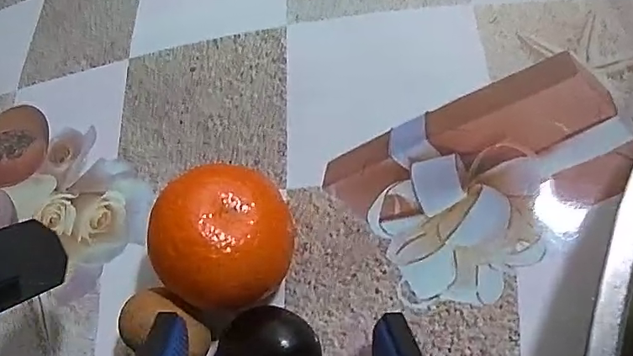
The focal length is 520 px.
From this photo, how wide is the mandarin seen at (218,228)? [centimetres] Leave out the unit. 3.9
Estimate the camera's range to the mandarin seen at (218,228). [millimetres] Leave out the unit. 128
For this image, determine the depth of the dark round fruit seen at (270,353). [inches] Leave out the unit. 4.9
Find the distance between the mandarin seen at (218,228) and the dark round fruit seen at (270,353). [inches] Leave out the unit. 1.3
